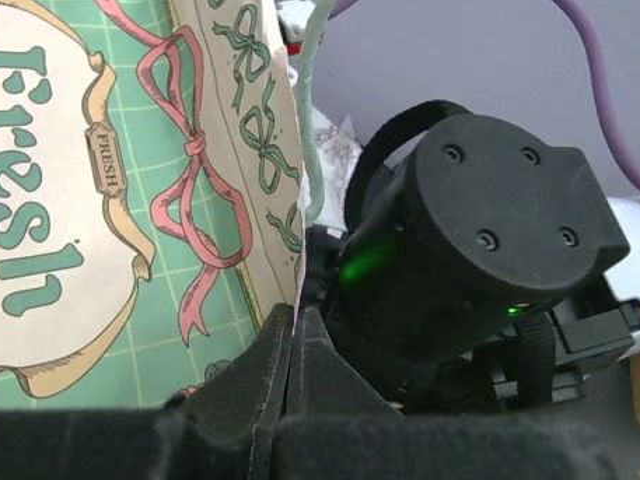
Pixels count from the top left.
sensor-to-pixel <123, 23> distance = 20.1 centimetres
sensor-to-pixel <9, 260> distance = 17.0 centimetres
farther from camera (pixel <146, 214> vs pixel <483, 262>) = pixel <146, 214>
